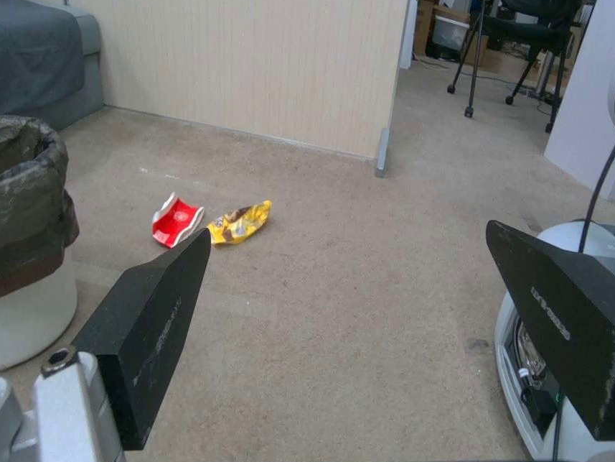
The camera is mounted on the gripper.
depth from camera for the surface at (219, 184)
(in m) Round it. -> About 1.21 m.
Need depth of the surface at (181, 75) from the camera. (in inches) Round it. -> About 60 in.
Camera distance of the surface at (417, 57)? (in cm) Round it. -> About 366 cm.
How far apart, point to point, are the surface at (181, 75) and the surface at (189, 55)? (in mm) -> About 79 mm.
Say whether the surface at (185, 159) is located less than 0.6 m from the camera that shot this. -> No.
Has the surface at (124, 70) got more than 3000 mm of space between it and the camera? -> No.
